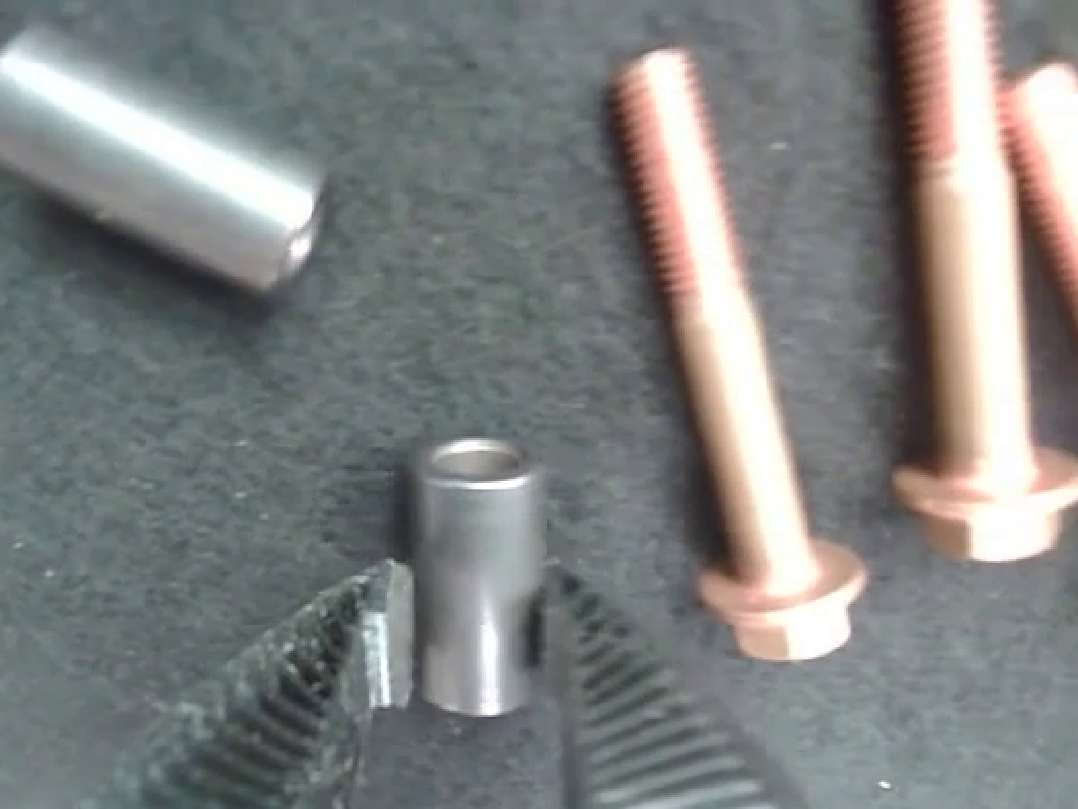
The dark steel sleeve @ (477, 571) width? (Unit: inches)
0.7 inches
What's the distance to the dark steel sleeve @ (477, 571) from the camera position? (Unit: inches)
4.7 inches
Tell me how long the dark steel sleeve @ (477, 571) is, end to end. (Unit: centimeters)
4.0 centimeters
